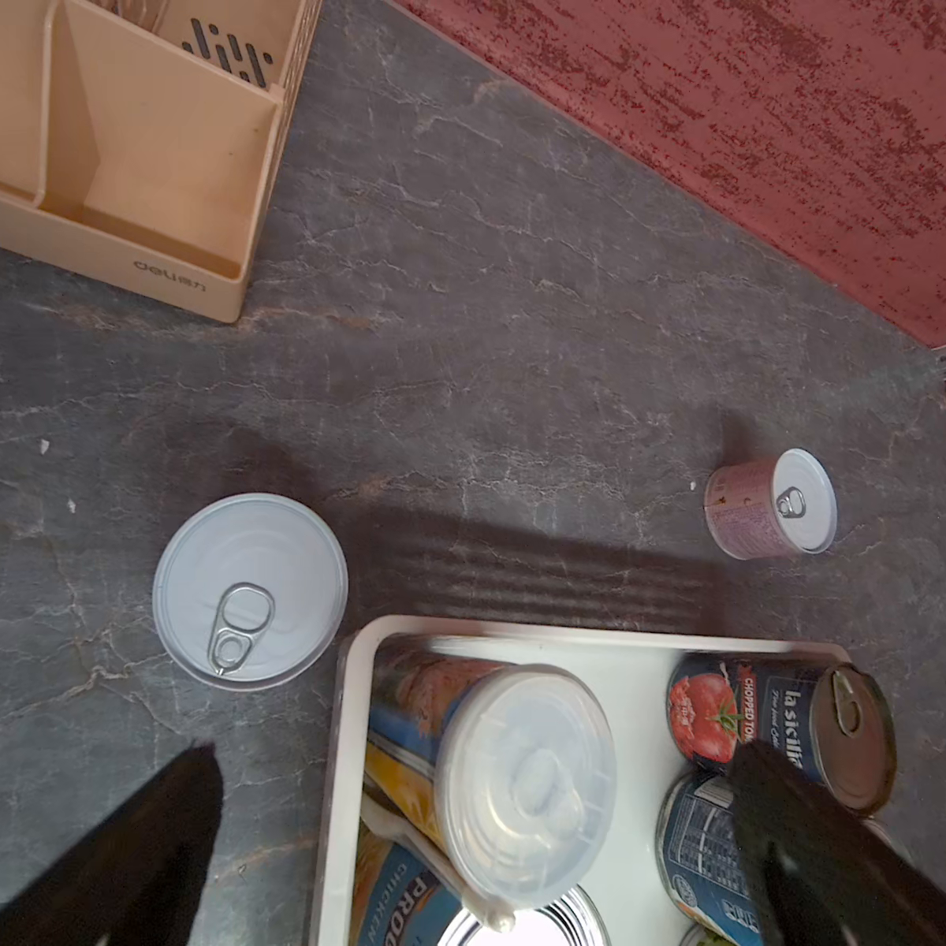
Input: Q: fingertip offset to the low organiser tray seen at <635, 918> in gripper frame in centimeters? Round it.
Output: 10cm right, 30cm down and 12cm forward
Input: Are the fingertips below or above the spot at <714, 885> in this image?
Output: Above
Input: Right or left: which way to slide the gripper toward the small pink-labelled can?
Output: Right
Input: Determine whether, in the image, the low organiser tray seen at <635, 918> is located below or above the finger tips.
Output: Below
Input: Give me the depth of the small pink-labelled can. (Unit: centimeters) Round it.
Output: 39cm
